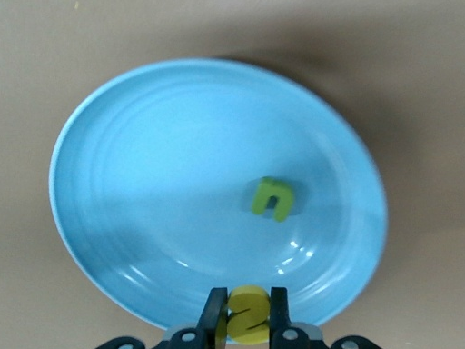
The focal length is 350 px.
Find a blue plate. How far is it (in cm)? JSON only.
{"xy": [163, 156], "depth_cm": 20.9}
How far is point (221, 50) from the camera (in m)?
0.184
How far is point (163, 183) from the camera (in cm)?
21.8
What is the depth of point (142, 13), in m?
0.178
